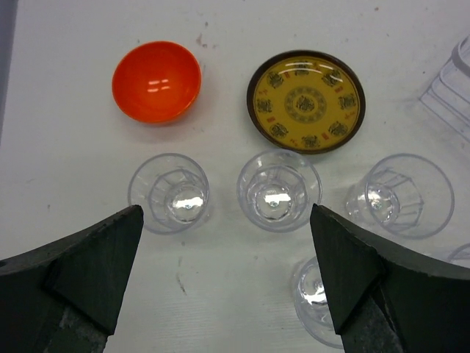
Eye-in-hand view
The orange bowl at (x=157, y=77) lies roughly 30.0 centimeters from the fingertips.
